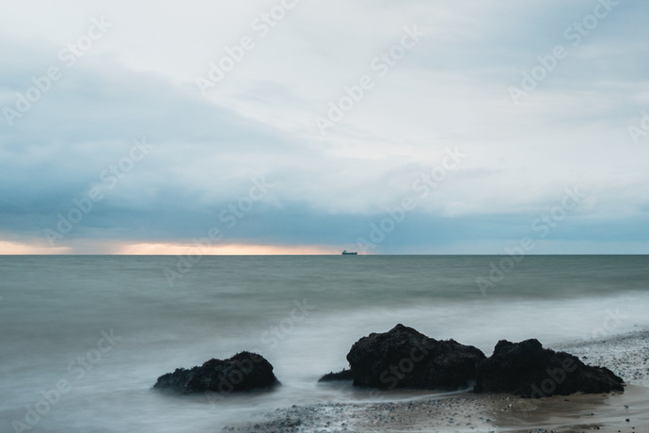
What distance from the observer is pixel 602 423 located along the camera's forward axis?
8.83 metres

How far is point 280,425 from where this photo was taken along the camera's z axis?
1006 centimetres

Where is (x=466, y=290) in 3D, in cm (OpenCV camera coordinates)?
(1199, 630, 4621)

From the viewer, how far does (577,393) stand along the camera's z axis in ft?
36.0

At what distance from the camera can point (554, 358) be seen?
37.9ft

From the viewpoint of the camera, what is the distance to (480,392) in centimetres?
1182

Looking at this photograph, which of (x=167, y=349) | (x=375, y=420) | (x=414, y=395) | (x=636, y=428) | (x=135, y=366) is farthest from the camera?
(x=167, y=349)

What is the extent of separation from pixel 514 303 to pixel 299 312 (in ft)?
47.0

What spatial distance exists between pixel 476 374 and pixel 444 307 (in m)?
23.1

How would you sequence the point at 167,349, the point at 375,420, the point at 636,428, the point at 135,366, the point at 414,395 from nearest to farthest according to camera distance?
1. the point at 636,428
2. the point at 375,420
3. the point at 414,395
4. the point at 135,366
5. the point at 167,349

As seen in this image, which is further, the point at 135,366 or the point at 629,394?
the point at 135,366

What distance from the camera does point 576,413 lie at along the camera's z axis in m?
9.61

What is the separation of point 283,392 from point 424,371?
11.4 ft

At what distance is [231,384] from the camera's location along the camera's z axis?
42.6 ft

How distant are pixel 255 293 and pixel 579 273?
173 feet

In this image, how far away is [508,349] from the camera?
38.8 feet

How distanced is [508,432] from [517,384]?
2.95 meters

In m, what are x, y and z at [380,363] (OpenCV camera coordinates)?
(1.35, 3.60, 13.20)

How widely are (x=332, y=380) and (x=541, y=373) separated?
532cm

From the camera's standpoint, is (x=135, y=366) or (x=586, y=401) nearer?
(x=586, y=401)

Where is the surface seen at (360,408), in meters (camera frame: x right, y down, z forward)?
(0.74, 3.97, 11.10)

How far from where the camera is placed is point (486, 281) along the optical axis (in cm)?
5619

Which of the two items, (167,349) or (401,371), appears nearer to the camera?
(401,371)
